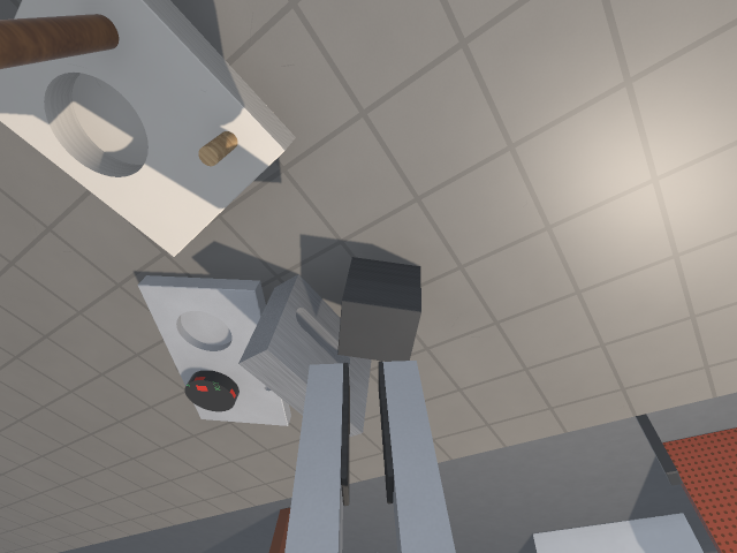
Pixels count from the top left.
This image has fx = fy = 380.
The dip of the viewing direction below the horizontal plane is 53°.
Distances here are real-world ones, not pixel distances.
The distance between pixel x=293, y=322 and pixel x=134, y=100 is 0.128 meters.
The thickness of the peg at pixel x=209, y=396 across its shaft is 0.039 meters.
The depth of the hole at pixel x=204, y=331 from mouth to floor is 0.006 meters.
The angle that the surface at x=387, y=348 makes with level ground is 0°.
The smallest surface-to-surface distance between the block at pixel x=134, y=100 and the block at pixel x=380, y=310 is 0.069 meters.
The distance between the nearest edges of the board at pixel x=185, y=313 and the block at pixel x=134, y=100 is 0.030 meters.
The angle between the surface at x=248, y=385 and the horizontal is 0°.
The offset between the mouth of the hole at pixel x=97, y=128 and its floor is 0.017 meters.
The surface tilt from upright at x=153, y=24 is 89°.
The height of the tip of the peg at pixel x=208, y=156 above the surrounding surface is 0.022 meters.
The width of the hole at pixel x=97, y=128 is 0.046 meters.
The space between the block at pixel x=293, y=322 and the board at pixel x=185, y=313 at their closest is 0.009 meters.
